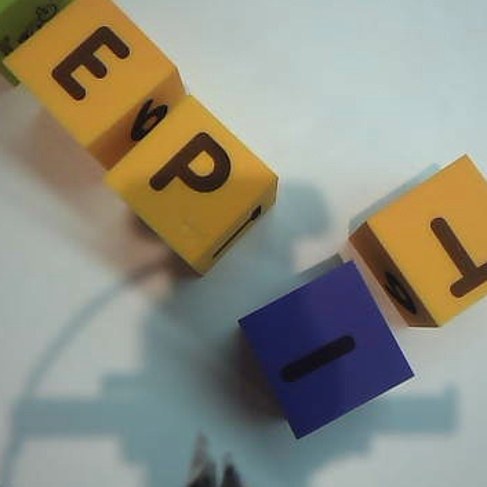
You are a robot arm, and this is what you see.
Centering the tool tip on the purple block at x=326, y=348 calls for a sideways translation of 2.6 cm to the right.
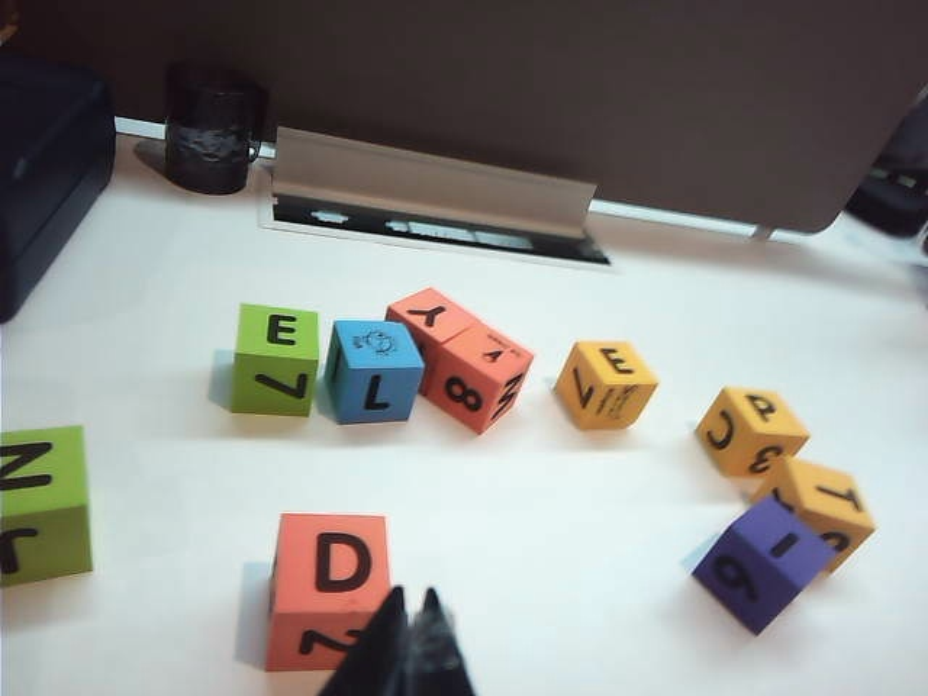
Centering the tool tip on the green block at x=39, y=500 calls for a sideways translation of 17.9 cm to the left.
